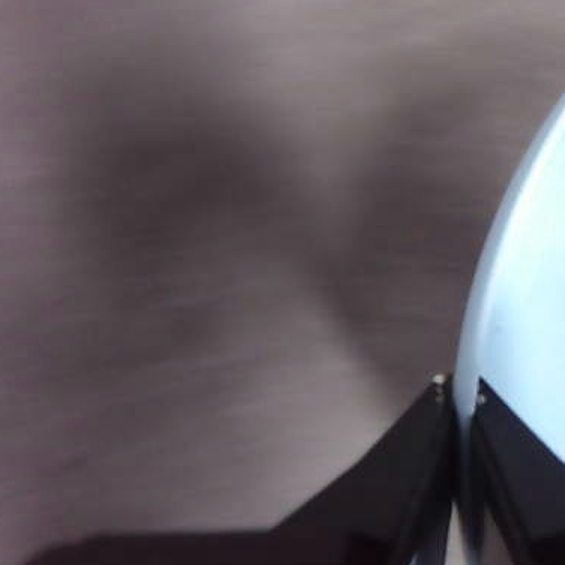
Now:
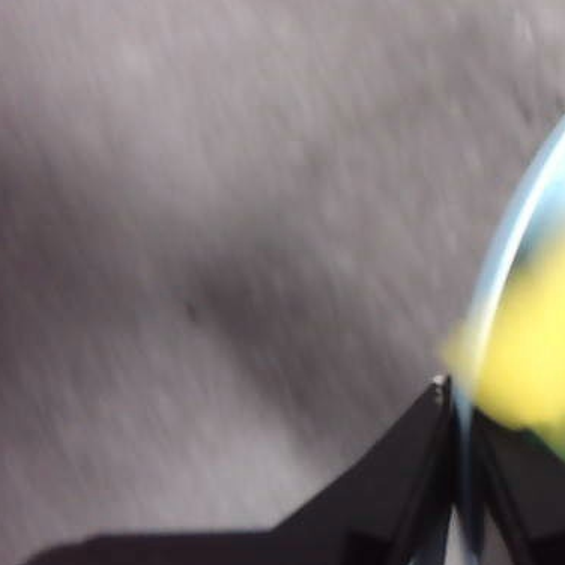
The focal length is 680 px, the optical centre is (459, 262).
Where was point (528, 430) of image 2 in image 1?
on the gripper
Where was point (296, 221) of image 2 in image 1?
hidden
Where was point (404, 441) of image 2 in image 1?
on the gripper
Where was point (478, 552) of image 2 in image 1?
on the gripper
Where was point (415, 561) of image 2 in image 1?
on the gripper
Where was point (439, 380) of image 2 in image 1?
on the gripper
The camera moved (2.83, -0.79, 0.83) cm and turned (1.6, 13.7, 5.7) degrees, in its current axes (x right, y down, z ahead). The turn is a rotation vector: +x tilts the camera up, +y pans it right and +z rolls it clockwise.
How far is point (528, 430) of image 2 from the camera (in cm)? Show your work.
Match in image 1: it moves with the camera, so can't triangulate
Depth by eye ≈ 10.7 cm
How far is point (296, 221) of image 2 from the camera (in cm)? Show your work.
Match in image 1: hidden, so can't triangulate
Depth by eye ≈ 28.8 cm
